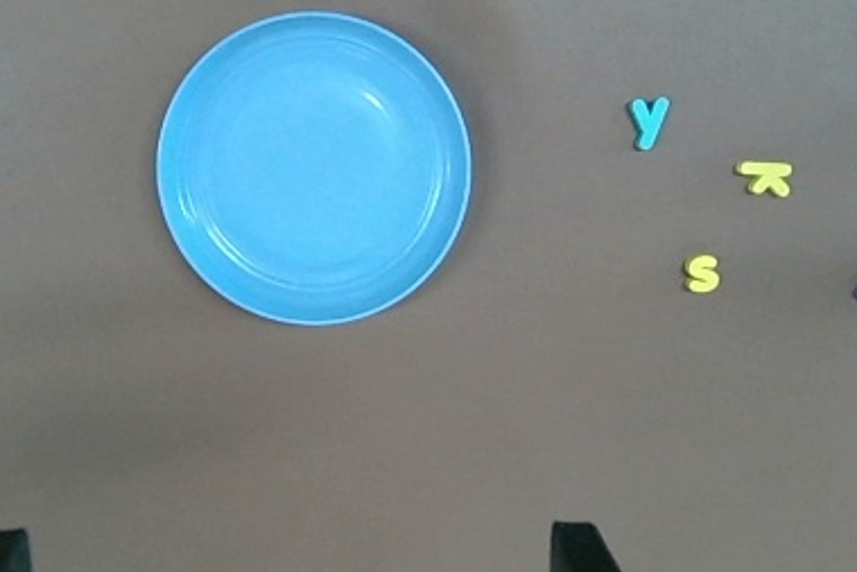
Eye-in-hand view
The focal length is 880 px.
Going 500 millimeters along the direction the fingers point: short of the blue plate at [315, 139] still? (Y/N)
N

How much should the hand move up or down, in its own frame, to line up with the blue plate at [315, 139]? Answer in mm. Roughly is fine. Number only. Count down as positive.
-73

